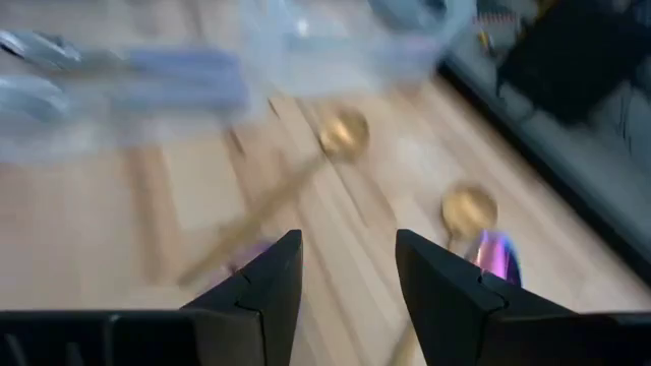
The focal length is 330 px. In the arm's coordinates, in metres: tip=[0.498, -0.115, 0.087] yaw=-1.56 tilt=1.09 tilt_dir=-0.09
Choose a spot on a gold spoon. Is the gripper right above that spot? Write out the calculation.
Gold spoon: pixel (344, 136)
Going straight down, the gripper lands at: (309, 328)
Offset right in the image ≈ 0.020 m
Offset up in the image ≈ 0.140 m
Image right, in the arm's axes = (cos(yaw), sin(yaw)) = (cos(-1.56), sin(-1.56)) = (0.011, -1.000)
Image up, in the arm's axes = (-sin(yaw), cos(yaw)) = (1.000, 0.011)
Move = offset right * image right + offset up * image up = 0.020 * (0.011, -1.000) + 0.140 * (1.000, 0.011) = (0.140, -0.018) m
Goal = tip + move = (0.498, -0.115) + (0.140, -0.018) = (0.638, -0.133) m
Length of the move = sqrt(0.140^2 + (-0.018)^2) = 0.141 m
Lined up (within 0.02 m)? 0.141 >= 0.02, so no
